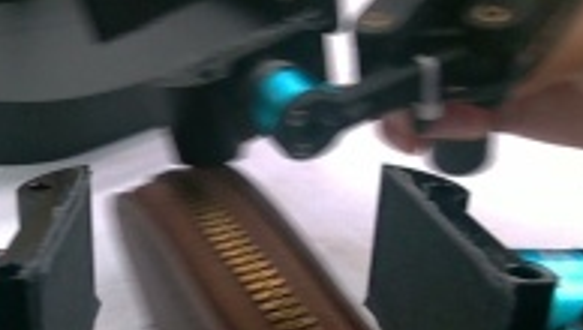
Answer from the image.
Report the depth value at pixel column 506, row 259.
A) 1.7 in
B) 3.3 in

B

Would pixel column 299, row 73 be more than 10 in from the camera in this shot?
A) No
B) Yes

A

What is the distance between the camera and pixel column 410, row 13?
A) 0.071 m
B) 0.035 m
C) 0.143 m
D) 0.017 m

C

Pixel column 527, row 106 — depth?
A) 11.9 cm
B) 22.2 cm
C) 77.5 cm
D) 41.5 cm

B

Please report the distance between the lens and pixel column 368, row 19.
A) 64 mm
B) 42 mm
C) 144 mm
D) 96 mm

C

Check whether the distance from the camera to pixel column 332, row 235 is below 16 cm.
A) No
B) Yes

A

